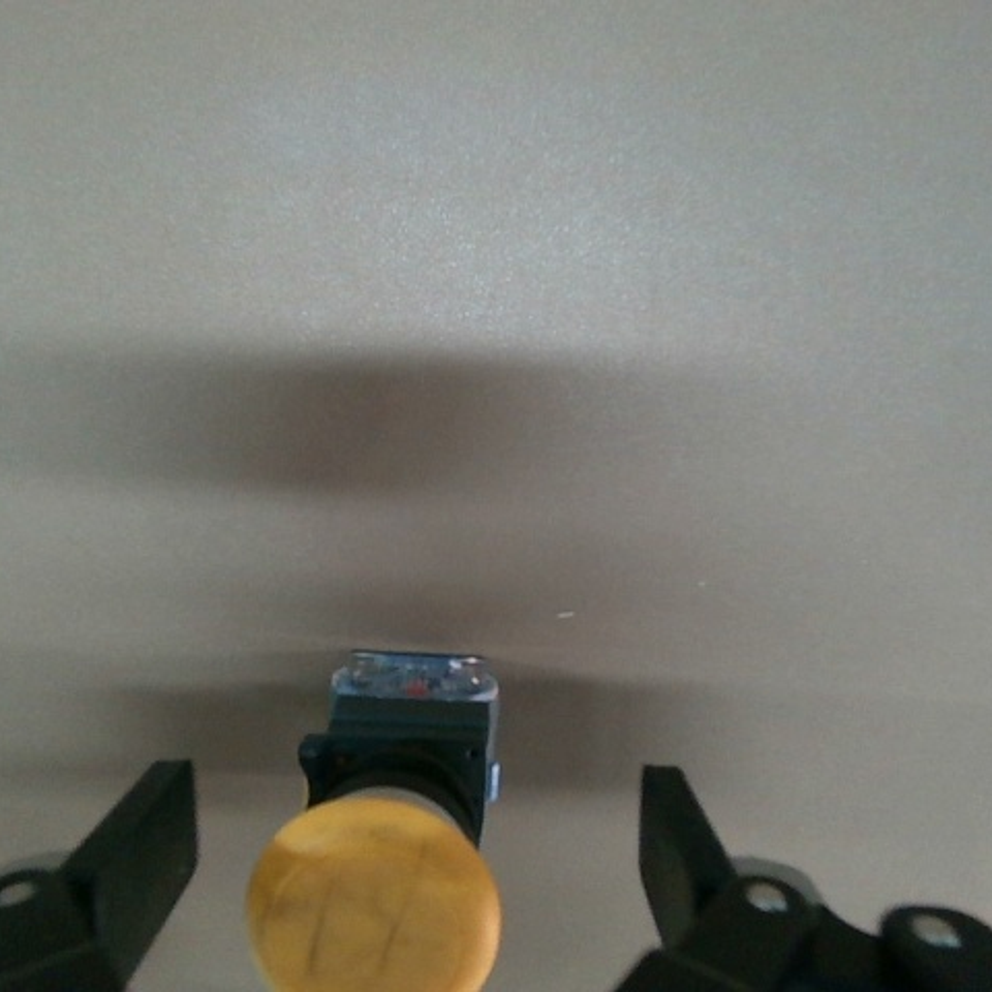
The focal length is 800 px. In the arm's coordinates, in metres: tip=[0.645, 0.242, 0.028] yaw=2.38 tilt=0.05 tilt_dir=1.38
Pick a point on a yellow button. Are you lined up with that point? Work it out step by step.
Yellow button: pixel (375, 897)
Where the gripper would land: (425, 790)
Gap right in the image ≈ -0.005 m
Gap up in the image ≈ 0.009 m, after correcting for the viewing angle (in raw pixels, the point is below the landing spot)
Image right, in the arm's axes = (cos(yaw), sin(yaw)) = (cos(2.38), sin(2.38)) = (-0.724, 0.690)
Image up, in the arm's axes = (-sin(yaw), cos(yaw)) = (-0.690, -0.724)
Move = gap right * image right + gap up * image up = -0.005 * (-0.724, 0.690) + 0.009 * (-0.690, -0.724) = (-0.003, -0.010) m
New position = tip + move = (0.645, 0.242) + (-0.003, -0.010) = (0.642, 0.232) m
Distance to move = sqrt((-0.003)^2 + (-0.010)^2) = 0.010 m
Lined up (within 0.02 m)? 0.010 < 0.02, so yes
